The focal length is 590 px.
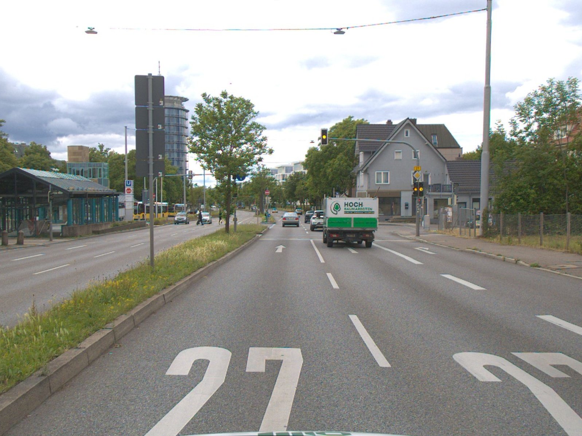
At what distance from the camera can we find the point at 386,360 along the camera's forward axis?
6.24 metres

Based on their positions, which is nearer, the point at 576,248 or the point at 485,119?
the point at 576,248

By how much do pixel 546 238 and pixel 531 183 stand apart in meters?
3.38

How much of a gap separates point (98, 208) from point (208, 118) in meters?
22.6

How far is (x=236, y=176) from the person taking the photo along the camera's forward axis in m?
35.7

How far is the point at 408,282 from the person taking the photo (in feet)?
43.6

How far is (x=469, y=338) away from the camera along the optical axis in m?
7.52

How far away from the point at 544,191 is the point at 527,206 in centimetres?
154

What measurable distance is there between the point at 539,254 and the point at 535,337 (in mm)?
13677

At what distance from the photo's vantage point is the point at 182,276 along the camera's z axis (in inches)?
462

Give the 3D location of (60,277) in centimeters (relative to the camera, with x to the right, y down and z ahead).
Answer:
(-591, 146, 1491)

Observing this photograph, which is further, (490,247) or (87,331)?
(490,247)

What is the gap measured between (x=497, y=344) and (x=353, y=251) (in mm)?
16356

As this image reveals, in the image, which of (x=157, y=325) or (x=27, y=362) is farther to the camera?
(x=157, y=325)

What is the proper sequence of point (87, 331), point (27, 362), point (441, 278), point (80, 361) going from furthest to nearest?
1. point (441, 278)
2. point (87, 331)
3. point (80, 361)
4. point (27, 362)

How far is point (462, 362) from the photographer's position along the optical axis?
626cm

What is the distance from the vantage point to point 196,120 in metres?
30.5

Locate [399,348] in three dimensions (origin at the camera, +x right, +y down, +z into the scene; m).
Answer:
(1.24, 1.43, 6.77)

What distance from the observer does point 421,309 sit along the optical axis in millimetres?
9599

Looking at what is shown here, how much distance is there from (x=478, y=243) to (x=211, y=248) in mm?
14012

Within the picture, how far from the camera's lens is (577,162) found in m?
29.2

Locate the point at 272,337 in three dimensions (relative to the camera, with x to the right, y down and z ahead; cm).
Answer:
(-23, 141, 727)

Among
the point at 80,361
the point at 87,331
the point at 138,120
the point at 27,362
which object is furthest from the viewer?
the point at 138,120
